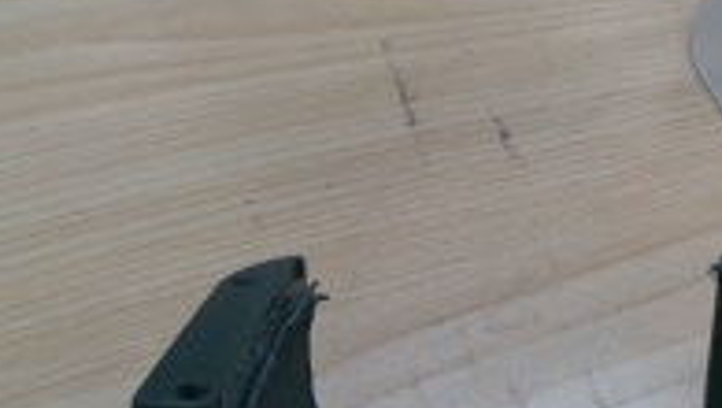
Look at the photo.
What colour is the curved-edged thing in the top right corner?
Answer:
Grey
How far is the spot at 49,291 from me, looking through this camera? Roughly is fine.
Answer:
0.18m
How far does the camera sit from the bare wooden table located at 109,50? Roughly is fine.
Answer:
0.22m
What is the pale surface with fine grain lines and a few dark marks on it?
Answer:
A wooden tabletop
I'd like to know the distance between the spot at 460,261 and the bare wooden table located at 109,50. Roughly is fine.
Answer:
0.11m
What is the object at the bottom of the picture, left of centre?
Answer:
A gripper finger
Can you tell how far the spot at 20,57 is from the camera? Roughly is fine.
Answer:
0.22m
